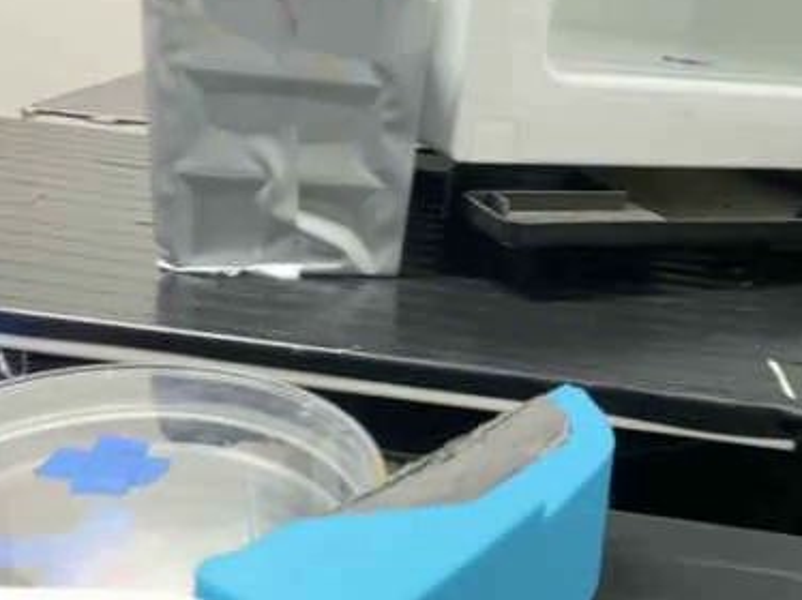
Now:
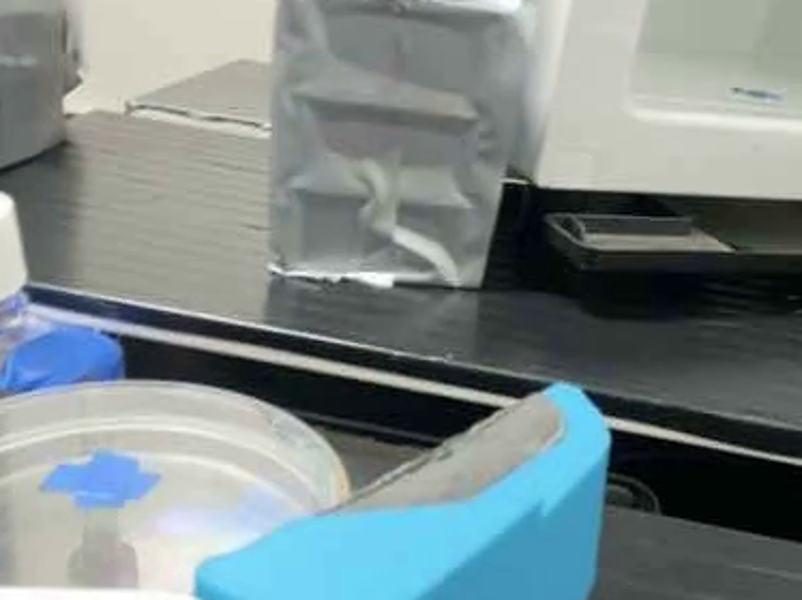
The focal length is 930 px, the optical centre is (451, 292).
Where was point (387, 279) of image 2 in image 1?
[291, 270]
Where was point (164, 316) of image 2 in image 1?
[29, 321]
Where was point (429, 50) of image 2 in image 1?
[322, 10]
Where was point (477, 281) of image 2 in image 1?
[393, 268]
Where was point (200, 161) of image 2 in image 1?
[94, 162]
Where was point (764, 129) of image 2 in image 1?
[696, 91]
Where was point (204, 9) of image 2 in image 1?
[122, 22]
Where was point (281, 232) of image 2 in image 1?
[168, 223]
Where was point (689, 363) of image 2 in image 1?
[627, 342]
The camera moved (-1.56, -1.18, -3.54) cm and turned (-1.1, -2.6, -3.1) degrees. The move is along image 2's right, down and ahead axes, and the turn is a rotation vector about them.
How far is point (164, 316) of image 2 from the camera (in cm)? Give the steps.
Same point in image 1: (29, 321)
Lens distortion: small
With the camera's turn undone = (29, 321) rotated by (1.1, 2.6, 3.1) degrees = (79, 281)
Parallax in x = 79 - 164 = -85 px
Pixels from centre = 79 - 451 = -372 px
Depth = (focal length · move right - pixels from centre · move ahead) / parallax = (930 · (-1.56) - (-372) · (-3.54)) / (-85) = (-1450.8 - 1316.88) / (-85) = -2767.68 / (-85) = 32.6 cm
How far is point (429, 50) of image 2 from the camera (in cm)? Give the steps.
Same point in image 1: (322, 10)
Lens distortion: small
With the camera's turn undone = (322, 10) rotated by (1.1, 2.6, 3.1) degrees = (380, -14)
Parallax in y = -14 - 50 = -64 px
Pixels from centre = -14 - 292 = -306 px
Depth = (focal length · move down - pixels from centre · move ahead) / parallax = (930 · (-1.18) - (-306) · (-3.54)) / (-64) = (-1097.4 - 1083.24) / (-64) = -2180.64 / (-64) = 34.1 cm
